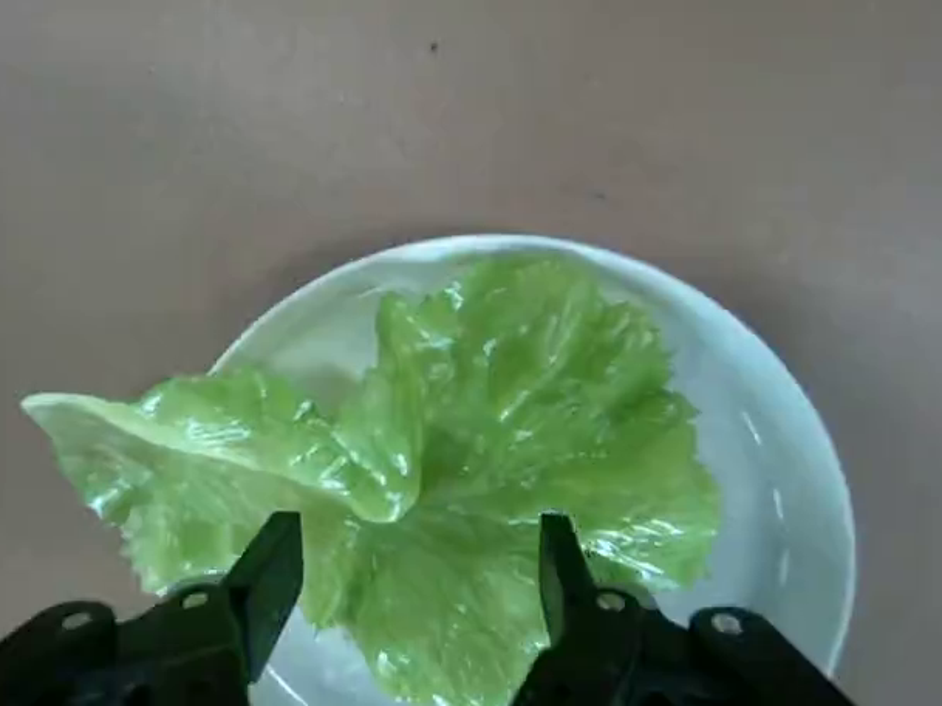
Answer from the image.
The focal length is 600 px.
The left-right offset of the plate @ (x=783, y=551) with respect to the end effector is 0.100 meters right.
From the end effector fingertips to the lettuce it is 0.045 meters.
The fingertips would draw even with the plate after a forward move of 0.011 meters.
